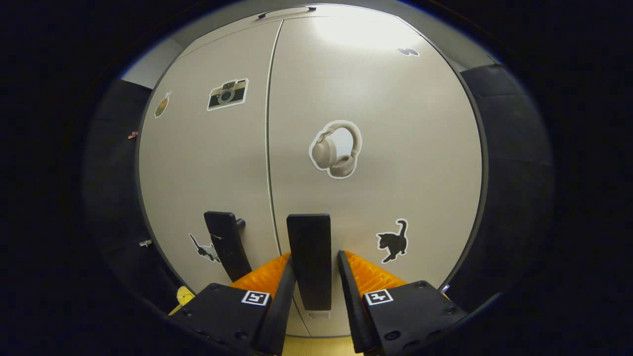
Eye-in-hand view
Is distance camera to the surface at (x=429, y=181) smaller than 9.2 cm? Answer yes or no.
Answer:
no
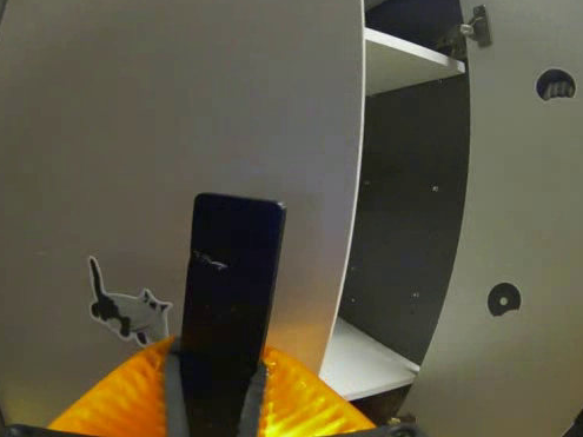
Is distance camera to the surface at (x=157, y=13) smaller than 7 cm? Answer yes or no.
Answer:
no
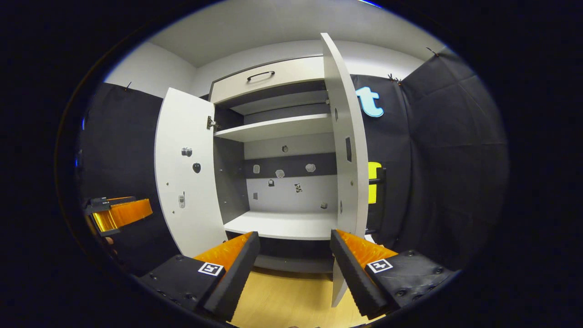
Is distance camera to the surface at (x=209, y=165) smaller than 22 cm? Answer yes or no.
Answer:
no
